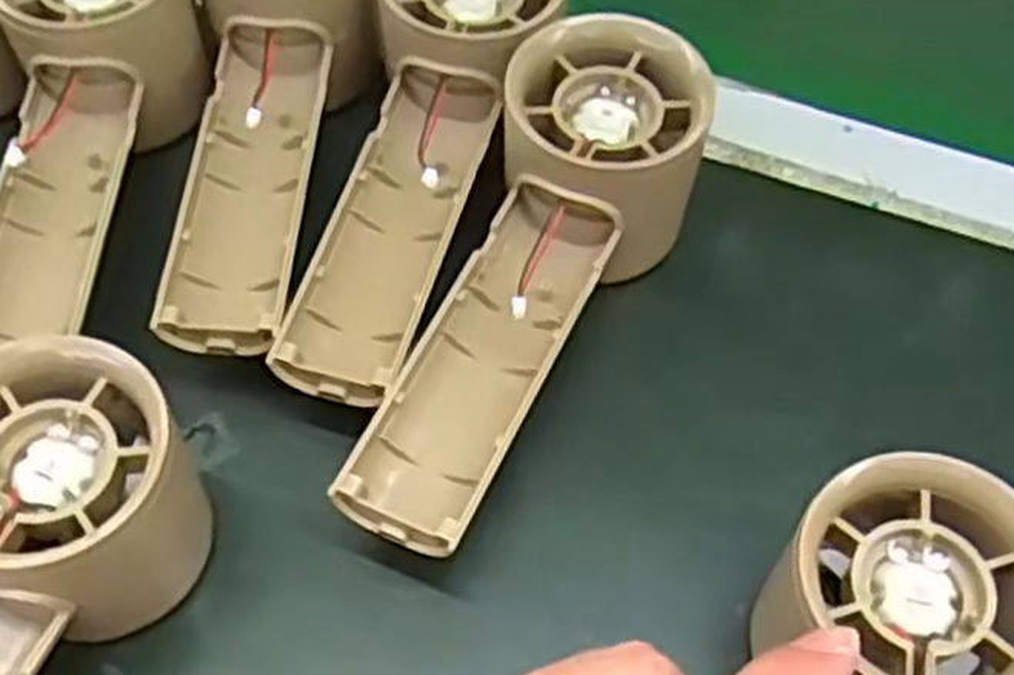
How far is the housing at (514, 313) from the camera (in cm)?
29.5
